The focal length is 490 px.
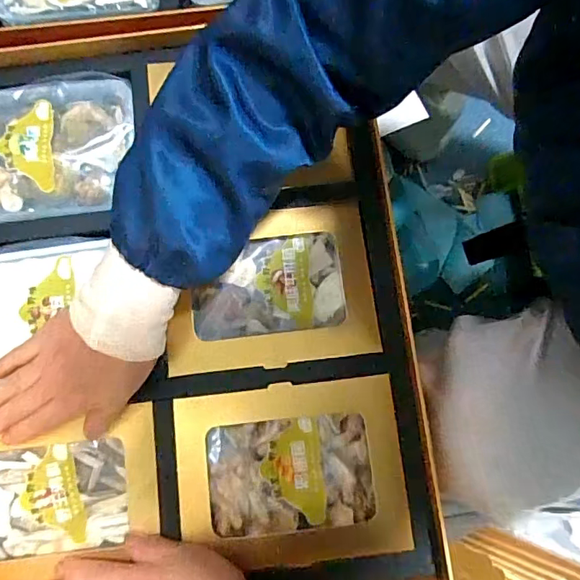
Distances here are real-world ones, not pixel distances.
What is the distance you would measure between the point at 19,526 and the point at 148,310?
221 millimetres

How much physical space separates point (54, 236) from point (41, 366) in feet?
0.383

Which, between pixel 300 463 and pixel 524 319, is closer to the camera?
pixel 300 463

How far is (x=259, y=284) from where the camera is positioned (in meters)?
0.421

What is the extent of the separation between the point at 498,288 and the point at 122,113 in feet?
2.227

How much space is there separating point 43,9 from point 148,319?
346 mm

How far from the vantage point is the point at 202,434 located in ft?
1.299

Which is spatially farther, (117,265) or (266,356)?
(266,356)

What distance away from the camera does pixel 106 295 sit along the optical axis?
329mm

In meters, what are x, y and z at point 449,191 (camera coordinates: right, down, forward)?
(0.287, -0.179, 0.877)

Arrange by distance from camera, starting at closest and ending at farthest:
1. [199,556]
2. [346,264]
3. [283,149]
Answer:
1. [283,149]
2. [199,556]
3. [346,264]

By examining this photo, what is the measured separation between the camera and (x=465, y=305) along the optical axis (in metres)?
0.862

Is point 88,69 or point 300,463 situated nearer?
point 300,463

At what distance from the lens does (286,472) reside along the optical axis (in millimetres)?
389

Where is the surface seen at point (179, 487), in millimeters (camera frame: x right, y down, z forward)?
(-87, 154, 392)

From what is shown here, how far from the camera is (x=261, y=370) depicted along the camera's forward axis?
15.91 inches

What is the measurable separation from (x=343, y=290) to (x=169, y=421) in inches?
7.05

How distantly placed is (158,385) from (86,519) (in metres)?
0.120

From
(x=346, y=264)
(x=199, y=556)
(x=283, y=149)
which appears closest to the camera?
(x=283, y=149)

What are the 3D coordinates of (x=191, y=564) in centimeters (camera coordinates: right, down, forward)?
(-7.1, 19.5, 36.1)

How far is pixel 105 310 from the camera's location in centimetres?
32.8

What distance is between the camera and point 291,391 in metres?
0.400

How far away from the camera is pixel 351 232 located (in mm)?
422
